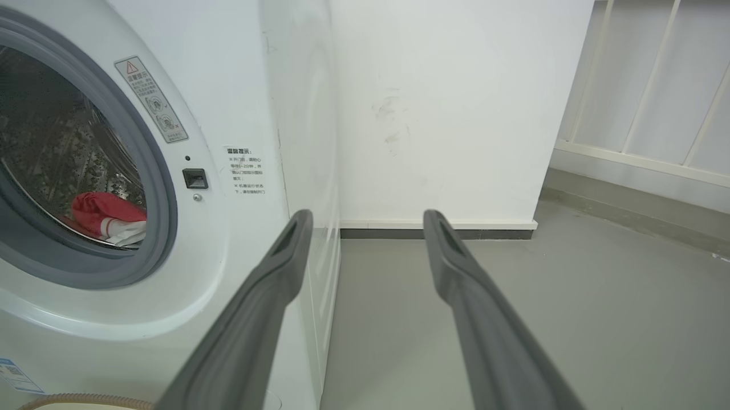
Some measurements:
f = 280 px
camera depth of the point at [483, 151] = 35.6 inches
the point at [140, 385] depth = 18.1 inches
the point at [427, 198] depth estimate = 38.6 inches
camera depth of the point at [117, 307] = 15.7 inches
